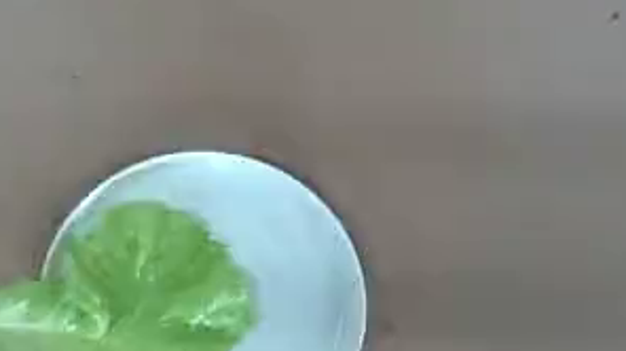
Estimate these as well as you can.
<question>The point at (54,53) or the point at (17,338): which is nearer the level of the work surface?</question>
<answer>The point at (54,53)</answer>
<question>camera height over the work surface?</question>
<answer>462 millimetres</answer>
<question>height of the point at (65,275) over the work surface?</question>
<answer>16 millimetres</answer>
